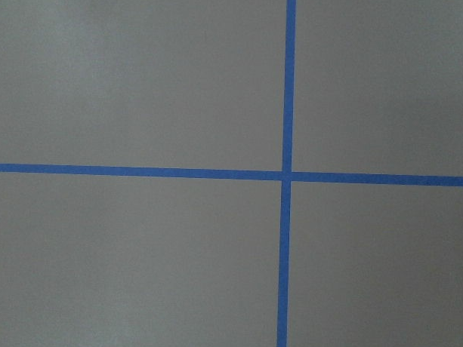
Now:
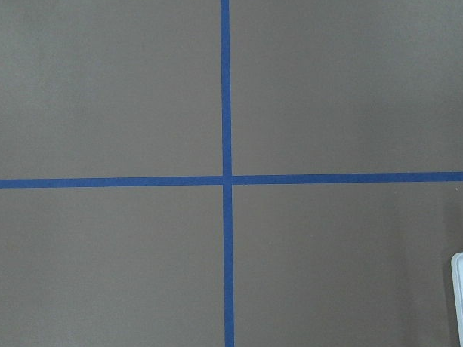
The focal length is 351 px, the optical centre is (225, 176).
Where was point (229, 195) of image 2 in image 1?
[288, 192]
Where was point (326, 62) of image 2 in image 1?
[398, 56]
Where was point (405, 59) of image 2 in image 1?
out of view
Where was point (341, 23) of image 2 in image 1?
[415, 15]
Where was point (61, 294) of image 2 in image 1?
[116, 280]
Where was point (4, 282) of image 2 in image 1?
[63, 265]
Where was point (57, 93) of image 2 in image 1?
[119, 82]
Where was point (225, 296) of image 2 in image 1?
[279, 295]
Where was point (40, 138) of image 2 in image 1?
[102, 126]
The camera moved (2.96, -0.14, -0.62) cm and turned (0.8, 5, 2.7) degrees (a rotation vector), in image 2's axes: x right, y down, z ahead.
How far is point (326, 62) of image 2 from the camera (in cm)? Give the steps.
Same point in image 1: (398, 56)
Lens distortion: small
Without the rotation = (398, 56) rotated by (-0.8, -5, -2.7) degrees = (355, 59)
Parallax in x = 355 - 326 = 29 px
Pixels from centre = 355 - 225 = 130 px
Depth = (focal length · move right - pixels from centre · move ahead) / parallax = (351 · 2.96 - 130 · (-0.62)) / 29 = (1038.96 - (-80.6)) / 29 = 1119.56 / 29 = 38.6 cm
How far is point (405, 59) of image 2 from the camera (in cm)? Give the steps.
Same point in image 1: out of view, so can't triangulate
Depth by eye ≈ 38.2 cm
